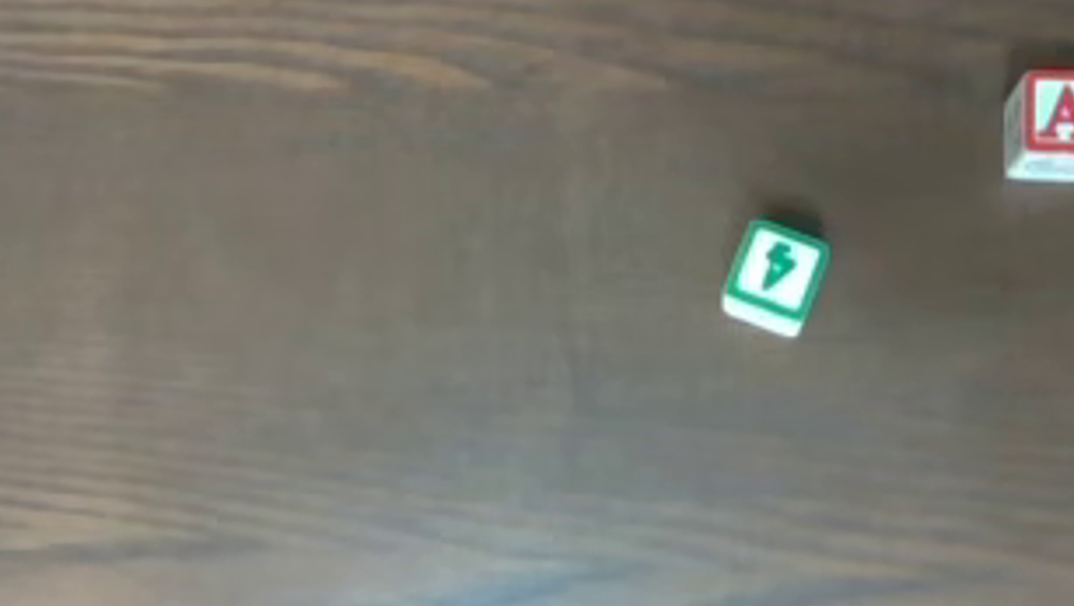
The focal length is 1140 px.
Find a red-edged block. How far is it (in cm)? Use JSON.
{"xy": [1061, 110], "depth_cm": 38.7}
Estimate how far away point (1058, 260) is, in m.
0.409
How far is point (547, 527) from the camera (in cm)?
41.7
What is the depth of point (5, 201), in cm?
46.9
